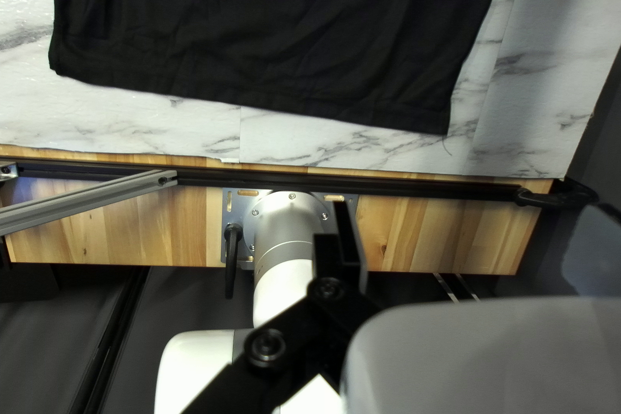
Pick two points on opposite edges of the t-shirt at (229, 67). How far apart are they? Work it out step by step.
Physical span ≈ 47.2 cm
Endpoints: (51, 67), (460, 67)
Apparent span = 460 - 51 = 409 px
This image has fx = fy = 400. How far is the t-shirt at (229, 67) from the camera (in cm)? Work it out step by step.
Distance = focal length · physical span / apparent span = 400 · 47.2 / 409 = 46.2 cm
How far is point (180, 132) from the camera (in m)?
0.499
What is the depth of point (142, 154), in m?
0.509
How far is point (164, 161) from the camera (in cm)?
51.7
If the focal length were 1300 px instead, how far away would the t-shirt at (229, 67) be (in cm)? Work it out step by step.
Distance = focal length · physical span / apparent span = 1300 · 47.2 / 409 = 150.0 cm
